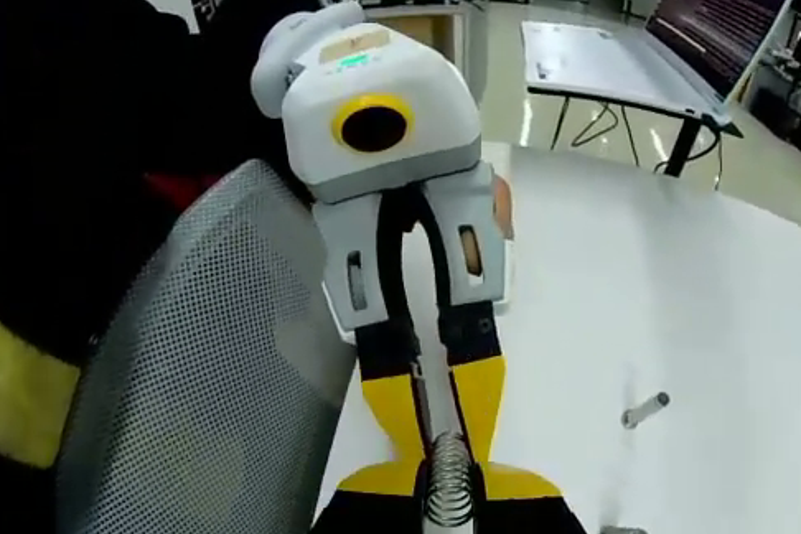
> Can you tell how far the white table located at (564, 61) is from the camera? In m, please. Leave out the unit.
0.342
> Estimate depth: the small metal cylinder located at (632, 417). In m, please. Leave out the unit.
0.239
